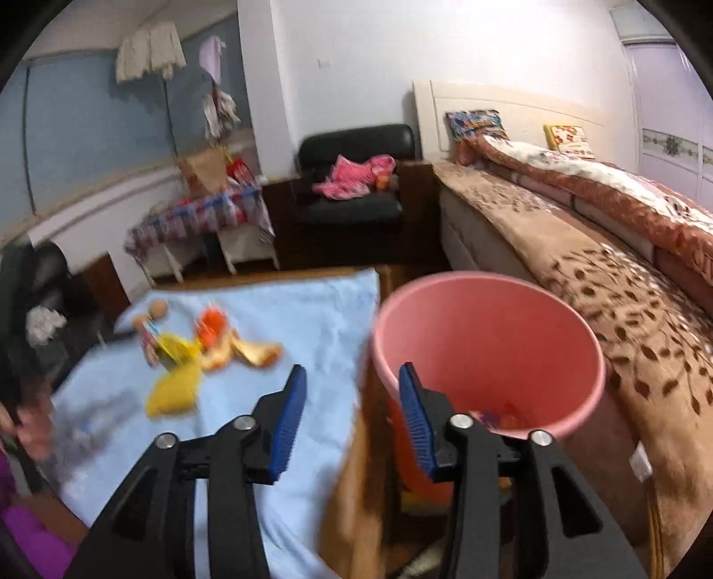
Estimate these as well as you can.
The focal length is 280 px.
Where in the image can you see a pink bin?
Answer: (x=485, y=351)
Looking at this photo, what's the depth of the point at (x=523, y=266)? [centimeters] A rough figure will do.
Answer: 44 cm
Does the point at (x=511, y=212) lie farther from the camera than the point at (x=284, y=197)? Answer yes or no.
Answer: no
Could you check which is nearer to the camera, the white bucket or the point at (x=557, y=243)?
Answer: no white bucket in view
